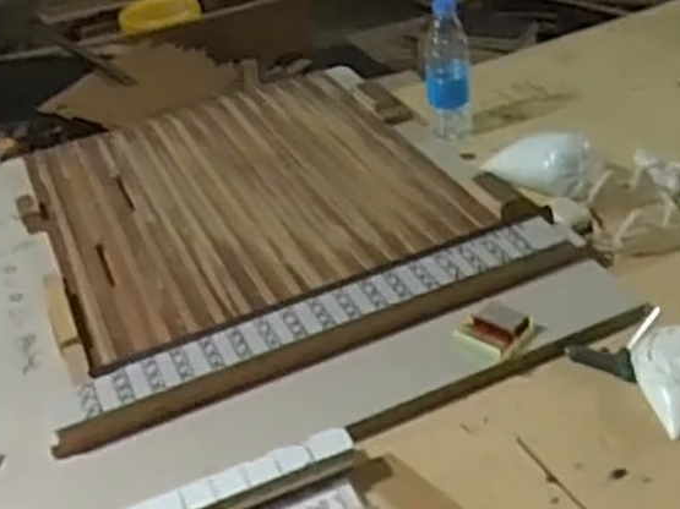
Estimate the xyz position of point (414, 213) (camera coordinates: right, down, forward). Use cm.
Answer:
(9.5, -5.2, 112.3)

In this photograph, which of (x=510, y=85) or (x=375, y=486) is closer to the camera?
(x=375, y=486)

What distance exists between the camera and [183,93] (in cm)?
255.8

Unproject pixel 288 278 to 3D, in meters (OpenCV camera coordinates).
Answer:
(-0.060, 0.028, 1.044)

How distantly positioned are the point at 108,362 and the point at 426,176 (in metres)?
0.49

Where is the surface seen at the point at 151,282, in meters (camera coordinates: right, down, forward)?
(-0.228, 0.033, 1.072)

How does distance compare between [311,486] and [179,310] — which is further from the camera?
[179,310]

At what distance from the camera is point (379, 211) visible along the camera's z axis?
114.7 cm

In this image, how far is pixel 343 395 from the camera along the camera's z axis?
90.0cm

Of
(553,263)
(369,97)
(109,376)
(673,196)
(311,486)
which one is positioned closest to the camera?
(311,486)

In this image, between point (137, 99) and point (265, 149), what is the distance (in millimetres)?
1275

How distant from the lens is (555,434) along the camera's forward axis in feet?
2.77

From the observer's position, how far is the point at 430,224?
109.7 cm

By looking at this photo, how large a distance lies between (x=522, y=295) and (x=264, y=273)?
12.01 inches

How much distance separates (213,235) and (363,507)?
0.48 metres

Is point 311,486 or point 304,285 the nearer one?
point 311,486

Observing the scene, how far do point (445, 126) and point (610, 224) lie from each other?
1.140 ft

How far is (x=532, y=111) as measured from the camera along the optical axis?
141.6cm

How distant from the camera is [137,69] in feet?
8.14

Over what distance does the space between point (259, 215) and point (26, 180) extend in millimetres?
373

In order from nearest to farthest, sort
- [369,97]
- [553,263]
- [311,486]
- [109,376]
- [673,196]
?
1. [311,486]
2. [109,376]
3. [553,263]
4. [673,196]
5. [369,97]

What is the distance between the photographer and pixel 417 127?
1382 mm

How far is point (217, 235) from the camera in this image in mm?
1144
